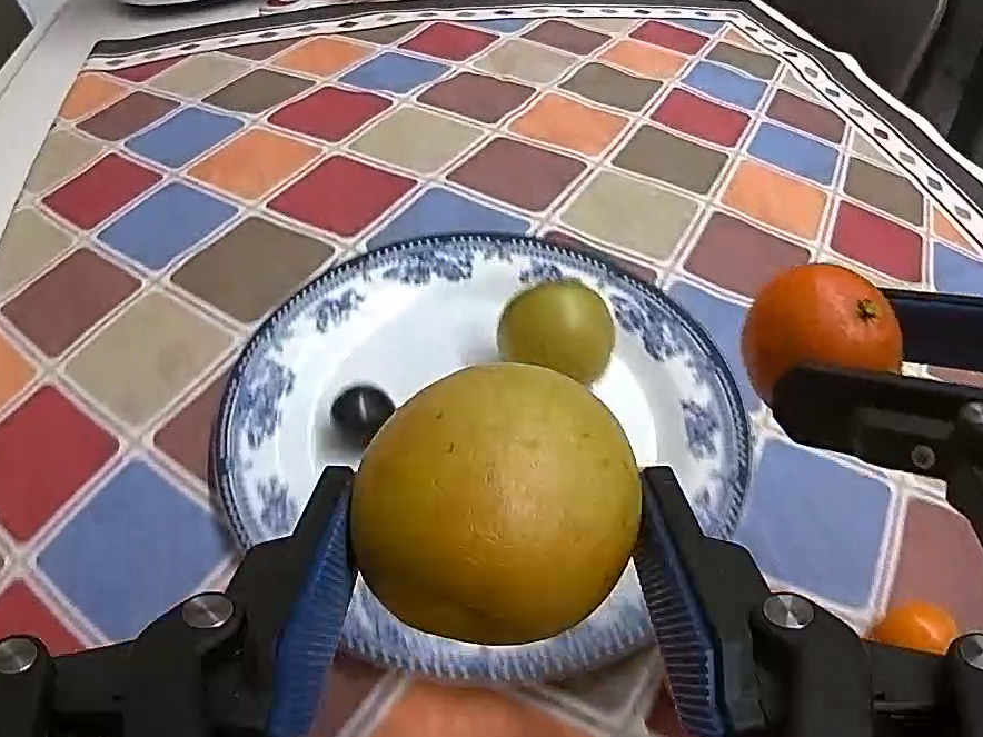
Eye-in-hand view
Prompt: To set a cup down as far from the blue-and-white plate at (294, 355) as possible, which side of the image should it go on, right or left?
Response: right

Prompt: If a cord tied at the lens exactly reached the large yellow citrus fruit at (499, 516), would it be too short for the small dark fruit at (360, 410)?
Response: yes

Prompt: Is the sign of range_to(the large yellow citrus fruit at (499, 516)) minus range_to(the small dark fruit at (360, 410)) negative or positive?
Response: negative

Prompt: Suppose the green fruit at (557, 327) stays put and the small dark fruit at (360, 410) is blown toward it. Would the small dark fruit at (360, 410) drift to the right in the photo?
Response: yes

